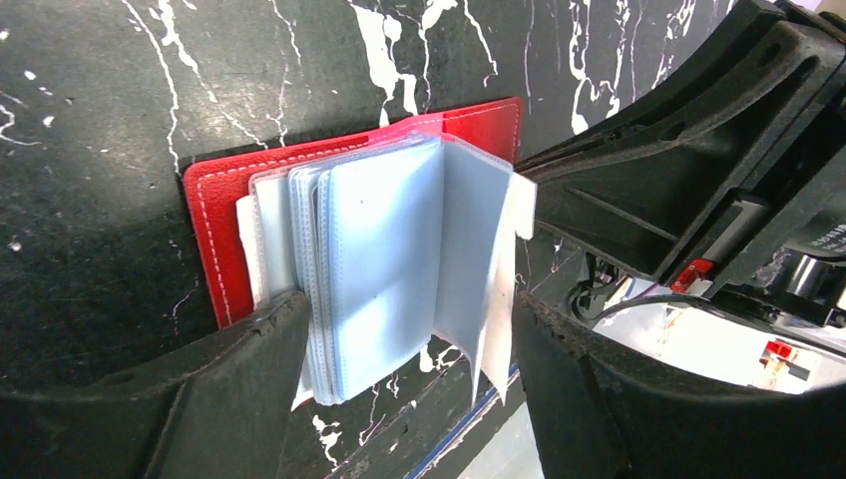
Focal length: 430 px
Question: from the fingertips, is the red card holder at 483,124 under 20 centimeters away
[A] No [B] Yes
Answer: B

